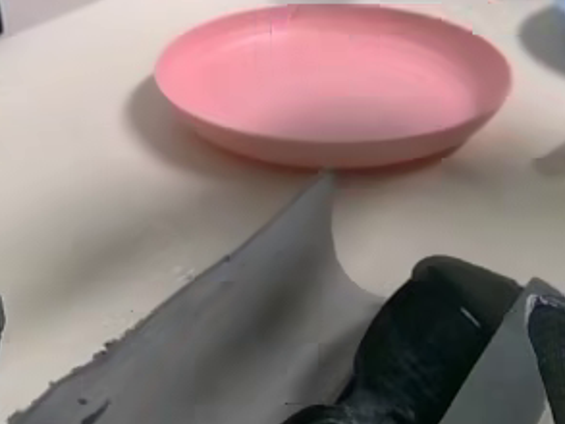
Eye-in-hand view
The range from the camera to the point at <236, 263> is 25.6 cm.
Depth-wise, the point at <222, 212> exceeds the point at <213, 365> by 9.6 cm.
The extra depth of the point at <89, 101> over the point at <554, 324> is 33.5 cm.
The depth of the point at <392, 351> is 22.3 cm.
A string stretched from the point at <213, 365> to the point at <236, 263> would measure 3.7 cm.
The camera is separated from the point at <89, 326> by 26.4 cm.
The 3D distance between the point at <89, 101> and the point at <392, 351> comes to 27.5 cm.
